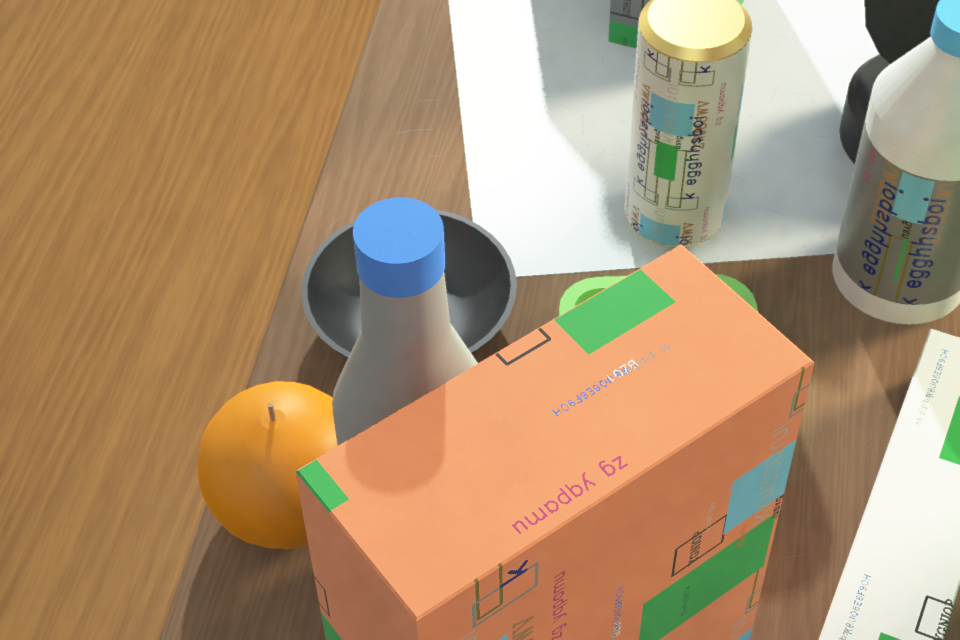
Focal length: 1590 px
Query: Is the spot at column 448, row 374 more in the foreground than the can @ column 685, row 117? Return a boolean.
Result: true
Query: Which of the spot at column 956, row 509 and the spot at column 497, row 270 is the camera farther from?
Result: the spot at column 497, row 270
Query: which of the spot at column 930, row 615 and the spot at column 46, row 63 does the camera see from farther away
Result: the spot at column 46, row 63
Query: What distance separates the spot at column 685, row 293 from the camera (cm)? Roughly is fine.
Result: roughly 55 centimeters
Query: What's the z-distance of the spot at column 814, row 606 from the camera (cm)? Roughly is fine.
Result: roughly 69 centimeters
